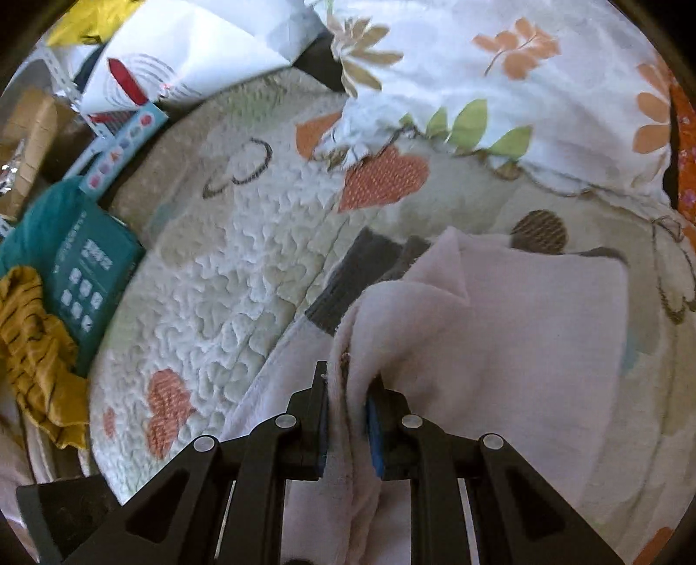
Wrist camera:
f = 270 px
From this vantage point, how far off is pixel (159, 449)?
7.3 in
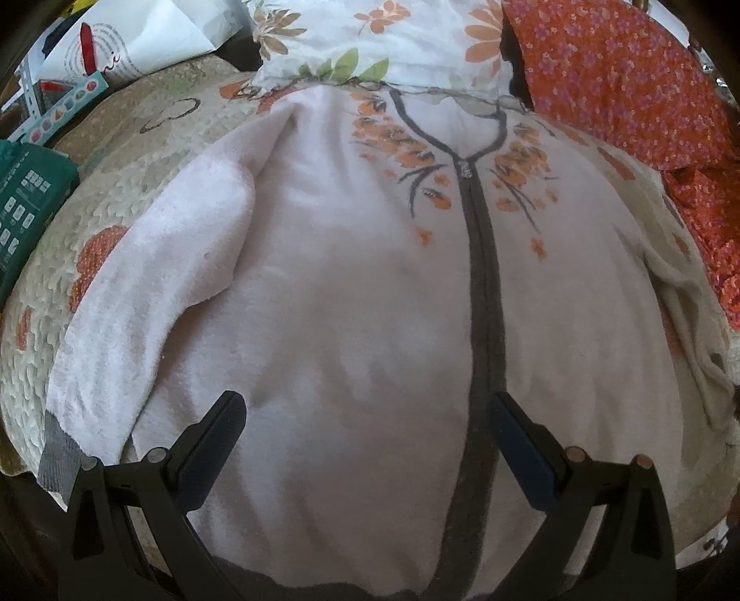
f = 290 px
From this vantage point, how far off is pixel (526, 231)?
7.3 in
